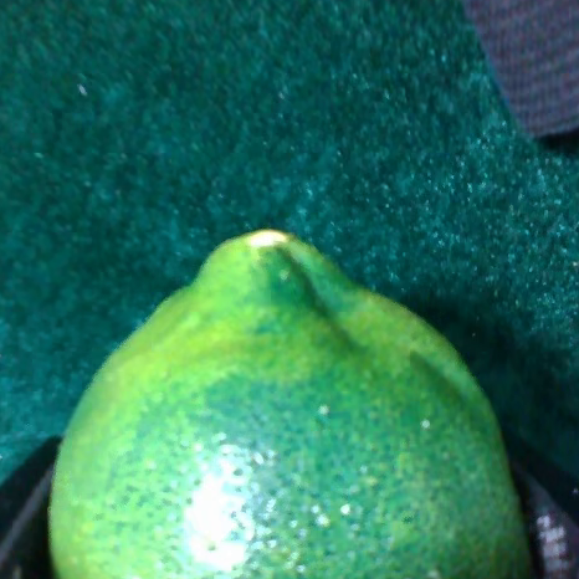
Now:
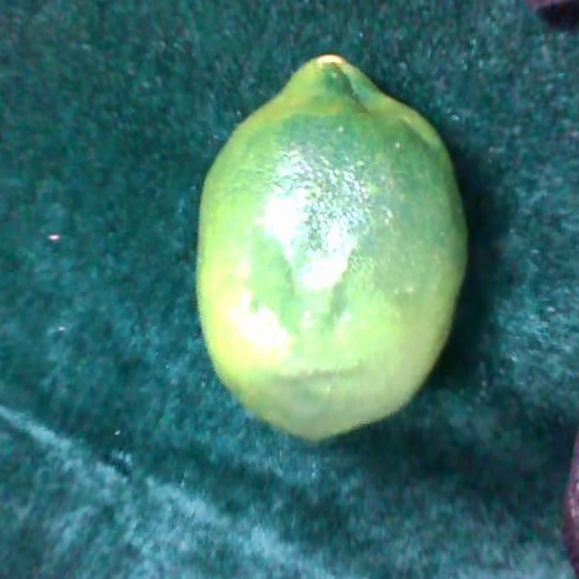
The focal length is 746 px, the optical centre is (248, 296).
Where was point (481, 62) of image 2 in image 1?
[470, 186]
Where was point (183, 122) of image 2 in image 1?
[143, 237]
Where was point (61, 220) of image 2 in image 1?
[3, 337]
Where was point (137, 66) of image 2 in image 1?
[94, 178]
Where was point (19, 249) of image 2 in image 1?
out of view
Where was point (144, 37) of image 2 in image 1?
[104, 149]
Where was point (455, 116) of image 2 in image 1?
[441, 241]
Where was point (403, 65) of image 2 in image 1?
[385, 186]
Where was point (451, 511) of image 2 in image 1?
out of view
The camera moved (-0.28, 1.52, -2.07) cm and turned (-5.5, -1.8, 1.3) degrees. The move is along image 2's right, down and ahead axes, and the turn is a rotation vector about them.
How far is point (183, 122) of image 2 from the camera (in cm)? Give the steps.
Same point in image 1: (143, 237)
Lens distortion: small
With the camera's turn undone = (143, 237) rotated by (5.5, 1.8, -1.3) degrees = (164, 167)
Parallax in y = 167 - 122 = 45 px
Pixels from centre = 167 - 296 = -129 px
Depth = (focal length * move down - pixels from centre * move ahead) / parallax = (746 * 1.52 - (-129) * (-2.07)) / 45 = (1133.92 - 267.03) / 45 = 866.89 / 45 = 19.3 cm
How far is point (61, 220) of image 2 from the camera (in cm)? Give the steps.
Same point in image 1: (3, 337)
Lens distortion: small
With the camera's turn undone = (3, 337) rotated by (5.5, 1.8, -1.3) degrees = (29, 271)
Parallax in y = 271 - 220 = 51 px
Pixels from centre = 271 - 296 = -25 px
Depth = (focal length * move down - pixels from centre * move ahead) / parallax = (746 * 1.52 - (-25) * (-2.07)) / 51 = (1133.92 - 51.75) / 51 = 1082.17 / 51 = 21.2 cm
